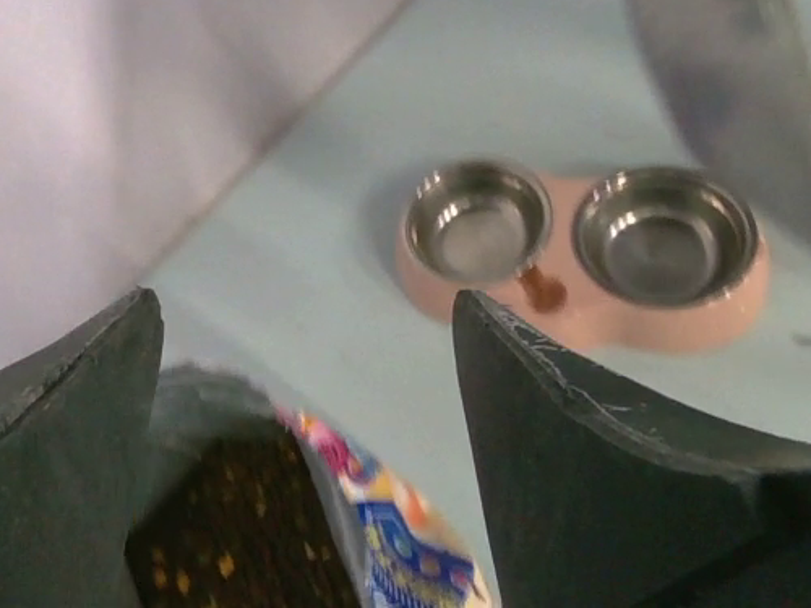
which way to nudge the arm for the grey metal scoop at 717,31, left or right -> right
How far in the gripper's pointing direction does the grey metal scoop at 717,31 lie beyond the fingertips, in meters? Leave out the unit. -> 0.092
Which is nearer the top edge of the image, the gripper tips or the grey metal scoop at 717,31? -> the grey metal scoop at 717,31
